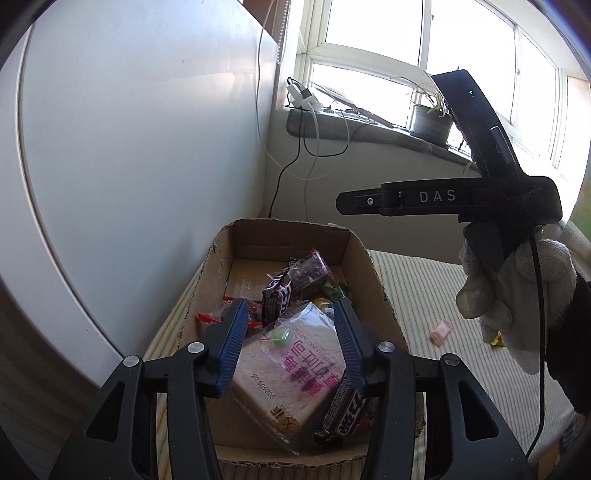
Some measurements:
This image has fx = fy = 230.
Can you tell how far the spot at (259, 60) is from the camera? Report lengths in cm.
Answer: Close to 34.3 centimeters.
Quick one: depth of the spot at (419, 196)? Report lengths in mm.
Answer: The spot at (419, 196) sits about 108 millimeters away.
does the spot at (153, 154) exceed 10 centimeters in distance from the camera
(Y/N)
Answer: Y
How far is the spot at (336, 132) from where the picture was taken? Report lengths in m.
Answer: It's 0.563 meters away.
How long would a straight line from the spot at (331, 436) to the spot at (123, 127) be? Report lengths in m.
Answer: Around 0.268 meters, point to point.
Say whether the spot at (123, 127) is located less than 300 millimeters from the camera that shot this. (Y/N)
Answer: Y
